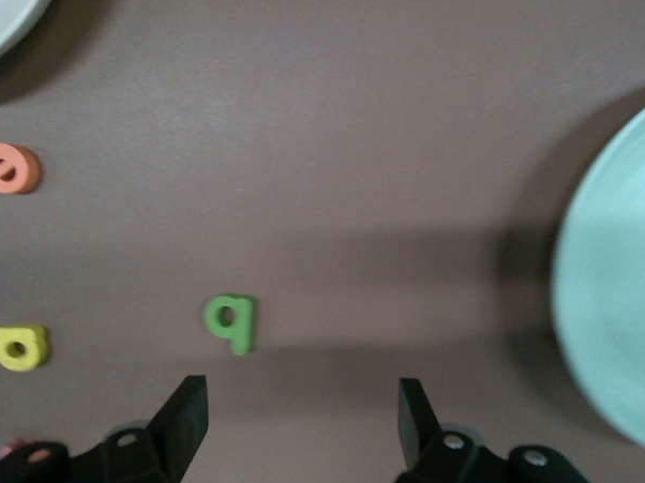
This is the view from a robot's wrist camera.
The green plate located at (619, 297) — depth? -> Its depth is about 208 millimeters.
Compute the norm of the vector from pixel (339, 202) to the green plate located at (619, 297). -> It's about 153 millimeters.
Could you tell me how far apart pixel (171, 471) and pixel (569, 90) really are? -> roughly 234 millimeters
